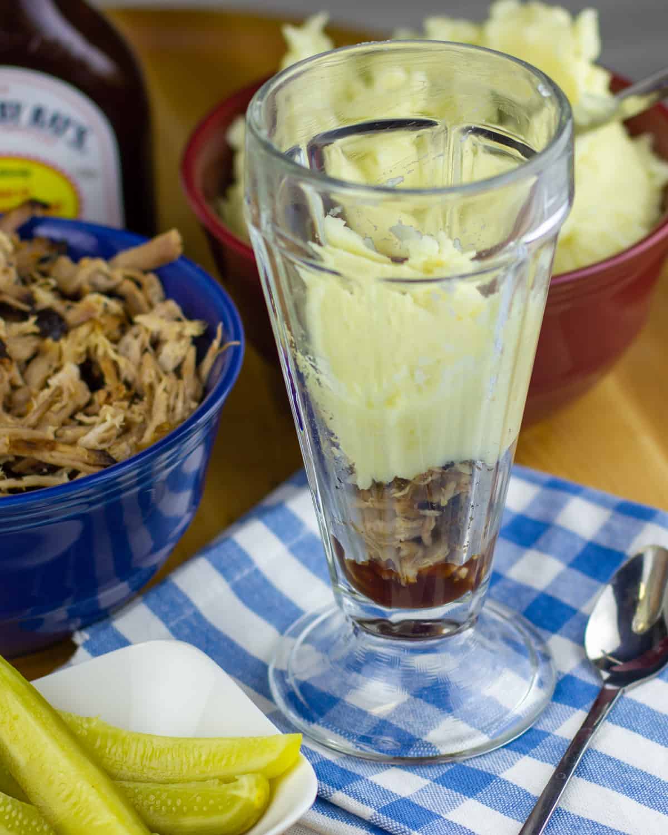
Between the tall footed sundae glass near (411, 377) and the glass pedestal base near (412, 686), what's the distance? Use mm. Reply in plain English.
The direct distance between the tall footed sundae glass near (411, 377) and the glass pedestal base near (412, 686) works out to 118 mm.
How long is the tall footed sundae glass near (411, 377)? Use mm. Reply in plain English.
Measured along its longest side, the tall footed sundae glass near (411, 377) is about 187 mm.
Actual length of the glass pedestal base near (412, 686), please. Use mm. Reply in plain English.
Judging from the image, the glass pedestal base near (412, 686) is about 83 mm long.
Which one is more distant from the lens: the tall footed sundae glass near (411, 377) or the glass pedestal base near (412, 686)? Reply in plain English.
Comparing how far the tall footed sundae glass near (411, 377) and the glass pedestal base near (412, 686) are from the camera, the farther is the glass pedestal base.
